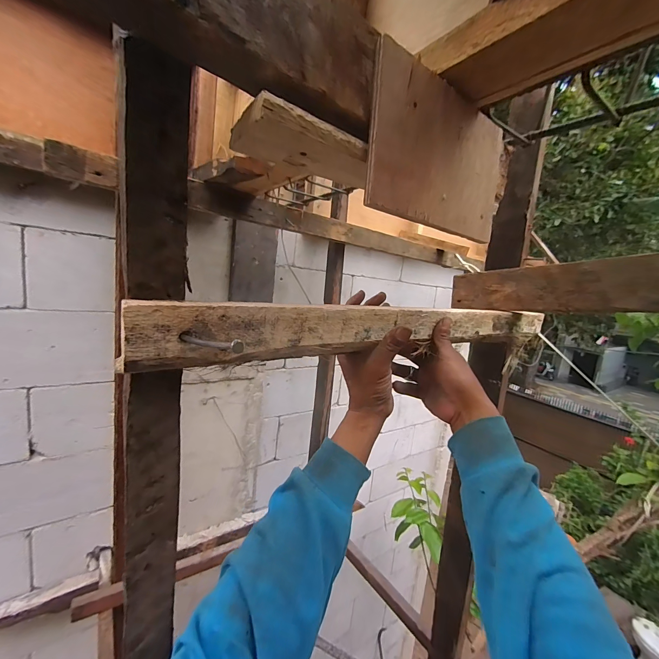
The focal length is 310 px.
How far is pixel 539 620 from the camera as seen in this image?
237 millimetres

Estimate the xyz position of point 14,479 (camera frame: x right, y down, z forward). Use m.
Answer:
(-0.799, 0.380, 0.791)

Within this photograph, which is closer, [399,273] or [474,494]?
[474,494]

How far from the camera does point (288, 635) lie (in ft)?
0.883

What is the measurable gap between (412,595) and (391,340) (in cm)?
247.5

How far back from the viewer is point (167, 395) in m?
0.262

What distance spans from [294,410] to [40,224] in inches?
38.40

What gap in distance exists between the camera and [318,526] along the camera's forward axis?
0.303 m

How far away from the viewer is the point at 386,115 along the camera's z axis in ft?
0.839

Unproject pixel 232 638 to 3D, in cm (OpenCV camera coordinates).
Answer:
(-7.8, 24.8, 25.0)

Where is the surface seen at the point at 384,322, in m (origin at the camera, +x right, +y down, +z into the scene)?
(0.063, -0.008, 0.355)

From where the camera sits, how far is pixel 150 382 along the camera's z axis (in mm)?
250

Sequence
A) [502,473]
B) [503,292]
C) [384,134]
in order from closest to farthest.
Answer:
[384,134] → [502,473] → [503,292]

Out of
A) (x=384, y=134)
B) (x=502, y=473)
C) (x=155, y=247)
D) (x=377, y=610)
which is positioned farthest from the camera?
(x=377, y=610)

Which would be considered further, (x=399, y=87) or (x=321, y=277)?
(x=321, y=277)

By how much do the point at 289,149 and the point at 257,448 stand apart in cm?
114.4

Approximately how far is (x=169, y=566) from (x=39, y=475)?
0.818 meters

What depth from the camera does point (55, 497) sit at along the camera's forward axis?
845mm

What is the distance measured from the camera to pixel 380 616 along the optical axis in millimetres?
1859

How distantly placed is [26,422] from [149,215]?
90.8cm

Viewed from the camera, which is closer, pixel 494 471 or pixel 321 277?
pixel 494 471

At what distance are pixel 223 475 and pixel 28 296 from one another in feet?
2.623

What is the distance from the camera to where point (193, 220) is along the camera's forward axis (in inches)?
35.32
